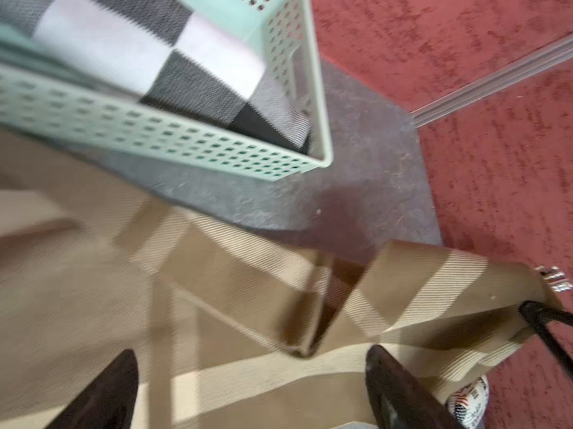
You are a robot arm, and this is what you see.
What is the direct line distance between the spot at x=123, y=34 and the spot at x=141, y=160? In centimeters, please. 9.7 cm
Which one is deeper in the image, the spot at x=264, y=33 or the spot at x=343, y=144? the spot at x=343, y=144
Compute the depth of the spot at x=171, y=384 in camera coordinates. In centimeters, please. 22.3 cm
Depth to the spot at x=475, y=345, please. In centimeters, please. 32.7 cm
Quick one: depth of the spot at x=123, y=34? In centimeters, please. 18.8 cm
